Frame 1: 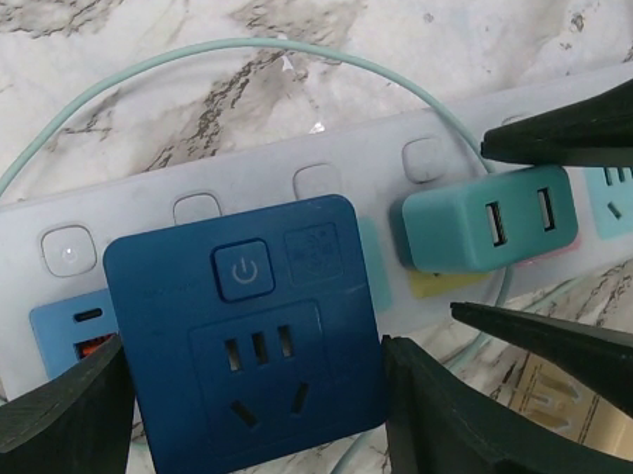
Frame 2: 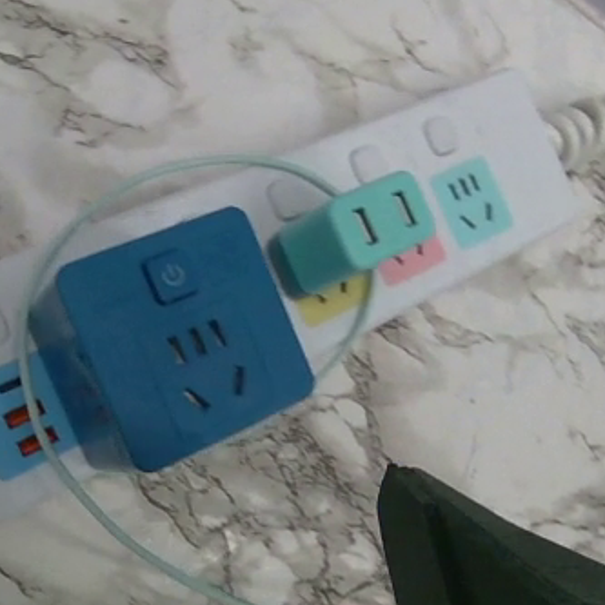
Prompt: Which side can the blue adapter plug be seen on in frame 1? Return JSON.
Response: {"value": "right"}

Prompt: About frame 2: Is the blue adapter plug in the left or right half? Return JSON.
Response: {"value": "left"}

